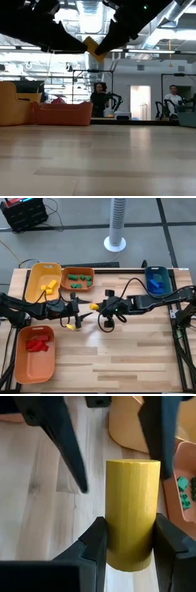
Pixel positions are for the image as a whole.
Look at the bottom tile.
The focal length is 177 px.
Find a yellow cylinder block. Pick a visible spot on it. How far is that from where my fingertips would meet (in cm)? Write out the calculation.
Where the fingertips would meet: pixel (122, 524), depth ≈ 10.9 cm
Yellow cylinder block: pixel (131, 505), depth ≈ 8.9 cm
Ahead = object depth - fingertip depth = 8.9 - 10.9 = -2.0 cm
Right of the fingertips ≈ 0.3 cm
Down from the fingertips ≈ -1.3 cm
Distance = √(ahead² + right² + down²) = √((-2.0)² + 0.3² + (-1.3)²) = 2.4 cm
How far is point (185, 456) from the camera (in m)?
0.382
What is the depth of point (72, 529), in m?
0.280
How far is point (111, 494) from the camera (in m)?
0.093
